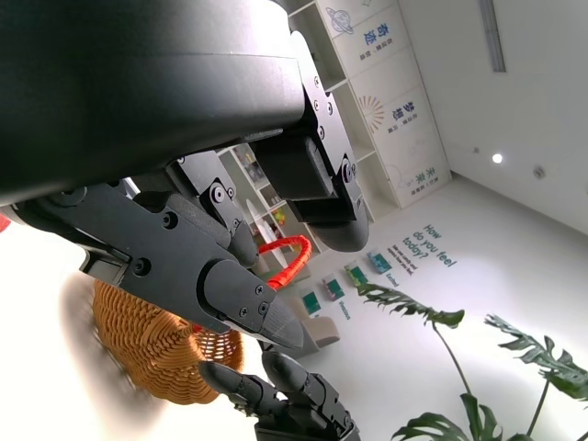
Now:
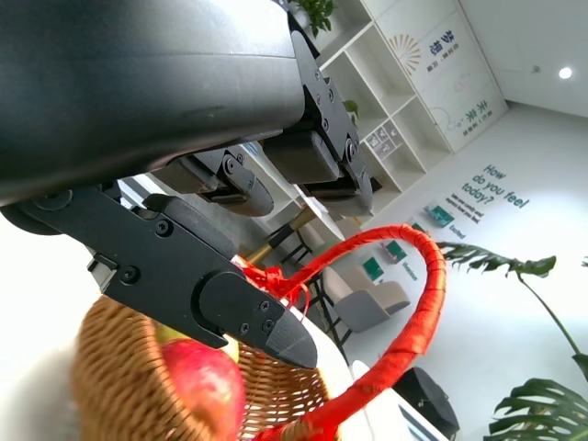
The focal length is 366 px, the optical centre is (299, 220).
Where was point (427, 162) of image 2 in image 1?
[376, 212]
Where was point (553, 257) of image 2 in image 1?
[462, 311]
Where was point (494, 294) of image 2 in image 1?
[415, 341]
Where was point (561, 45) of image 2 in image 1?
[496, 135]
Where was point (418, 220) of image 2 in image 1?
[360, 264]
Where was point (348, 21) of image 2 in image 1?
[326, 74]
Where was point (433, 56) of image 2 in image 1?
[394, 120]
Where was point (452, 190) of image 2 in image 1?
[394, 242]
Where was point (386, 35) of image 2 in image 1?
[356, 93]
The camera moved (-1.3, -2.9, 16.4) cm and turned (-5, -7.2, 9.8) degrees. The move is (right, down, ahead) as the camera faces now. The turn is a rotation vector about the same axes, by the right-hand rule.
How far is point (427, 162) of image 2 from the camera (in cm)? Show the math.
In image 1: (376, 212)
Lens distortion: small
With the camera's turn undone = (376, 212) rotated by (5, 7.2, -9.8) degrees = (421, 162)
Parallax in x = 421 - 427 = -6 px, too small to triangulate
Estimated depth: about 394.0 cm
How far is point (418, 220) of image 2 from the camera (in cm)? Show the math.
In image 1: (360, 264)
Lens distortion: small
With the camera's turn undone = (360, 264) rotated by (5, 7.2, -9.8) degrees = (412, 218)
Parallax in x = 412 - 418 = -6 px, too small to triangulate
Estimated depth: about 354.8 cm
